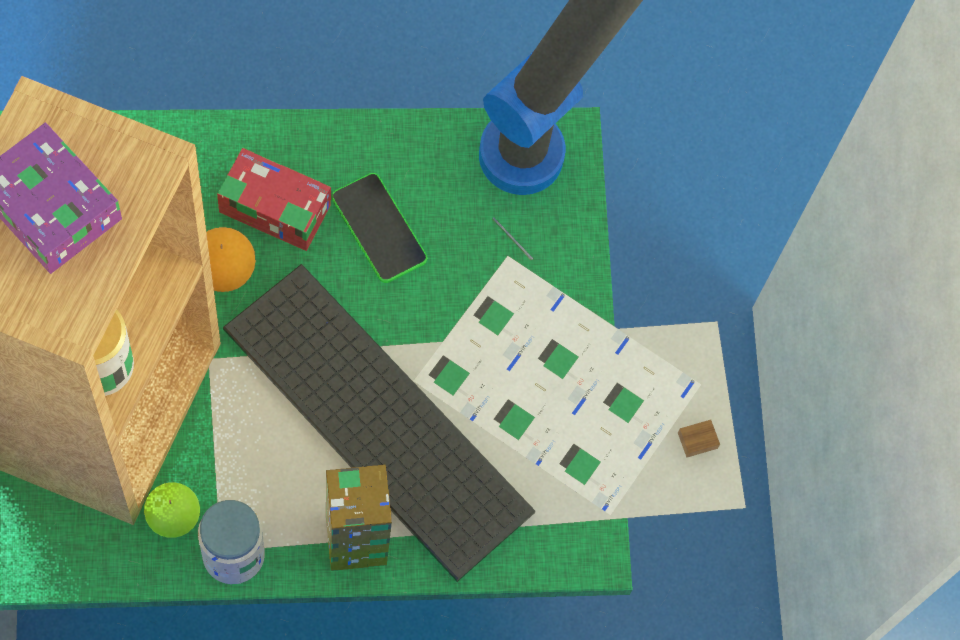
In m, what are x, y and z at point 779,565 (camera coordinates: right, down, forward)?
(0.479, 0.392, 3.396)

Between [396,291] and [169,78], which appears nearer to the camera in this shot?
[396,291]

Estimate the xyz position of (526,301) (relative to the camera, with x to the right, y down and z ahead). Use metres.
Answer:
(0.059, -0.024, 2.707)

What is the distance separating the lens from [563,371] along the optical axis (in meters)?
2.677

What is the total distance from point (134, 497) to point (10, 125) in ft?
1.866

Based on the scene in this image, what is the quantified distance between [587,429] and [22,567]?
0.709 metres

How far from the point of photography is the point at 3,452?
2.489 m

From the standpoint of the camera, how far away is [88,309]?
2.049 m

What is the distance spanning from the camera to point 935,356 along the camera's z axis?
2533 millimetres

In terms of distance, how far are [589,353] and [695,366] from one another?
136 mm

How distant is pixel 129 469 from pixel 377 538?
1.116ft

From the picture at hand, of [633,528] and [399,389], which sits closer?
[399,389]

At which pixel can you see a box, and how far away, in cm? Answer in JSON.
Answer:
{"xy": [53, 198], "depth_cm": 203.7}

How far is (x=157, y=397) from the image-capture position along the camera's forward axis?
2.610 metres

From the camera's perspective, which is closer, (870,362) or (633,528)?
(870,362)

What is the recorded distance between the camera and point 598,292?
2.719 meters

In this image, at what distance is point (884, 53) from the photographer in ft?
12.356

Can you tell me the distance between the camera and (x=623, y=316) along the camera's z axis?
3.554 metres
